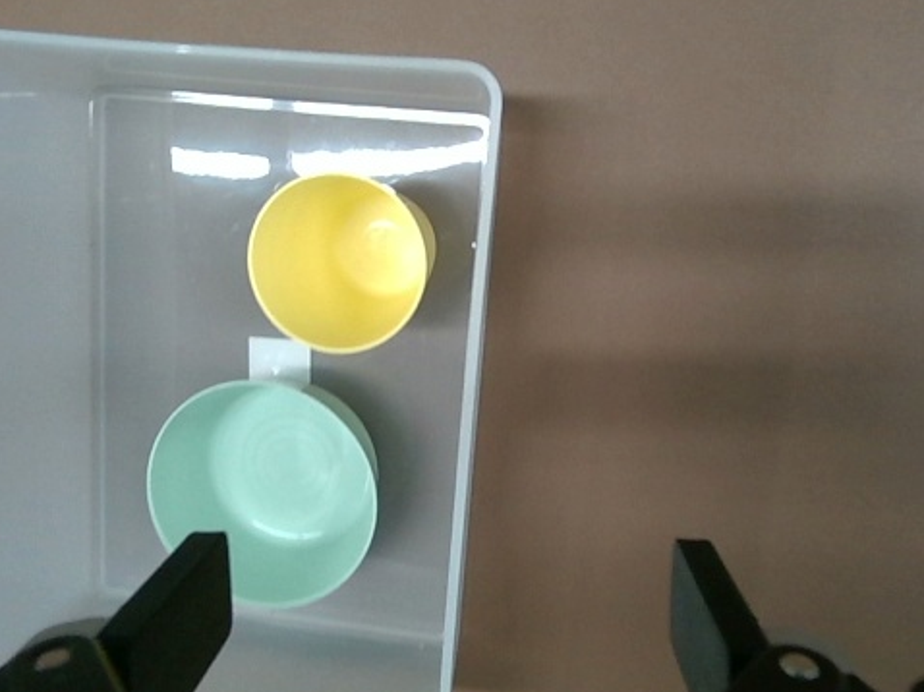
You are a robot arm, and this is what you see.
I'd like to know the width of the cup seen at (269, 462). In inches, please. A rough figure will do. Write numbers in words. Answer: five inches
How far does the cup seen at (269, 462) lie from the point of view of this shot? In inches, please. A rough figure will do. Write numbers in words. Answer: seventeen inches
